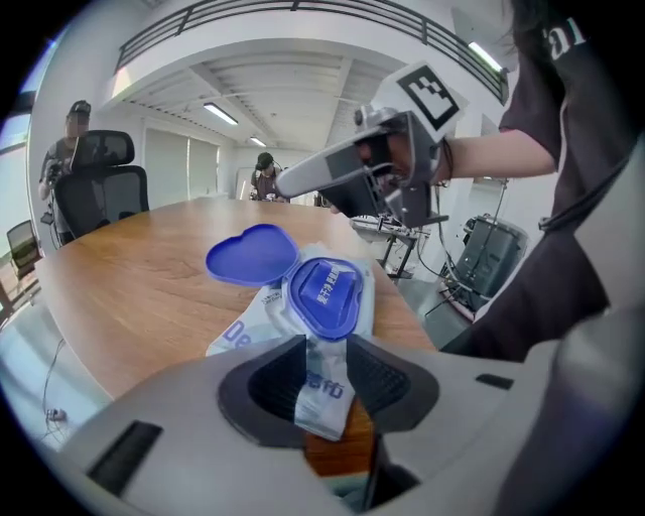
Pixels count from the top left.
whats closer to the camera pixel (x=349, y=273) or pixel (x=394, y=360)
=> Pixel (x=394, y=360).
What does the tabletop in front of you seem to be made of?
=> It seems to be made of wood or a wood-look laminate.
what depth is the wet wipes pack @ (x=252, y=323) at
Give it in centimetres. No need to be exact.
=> 10 cm.
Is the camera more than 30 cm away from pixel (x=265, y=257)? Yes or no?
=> No.
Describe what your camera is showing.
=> A pack of what looks like wet wipes with its blue lid flipped open lies on a table in a bright white room, while someone holds a gripper device over the table and other people are in the background.
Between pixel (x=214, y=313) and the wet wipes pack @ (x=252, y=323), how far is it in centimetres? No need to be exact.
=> 6 cm.
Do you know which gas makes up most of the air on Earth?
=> Nitrogen.
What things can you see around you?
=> I can see a table, a pack with an open blue lid, office chairs, a hand-held gripper with a black and white marker, and some people.
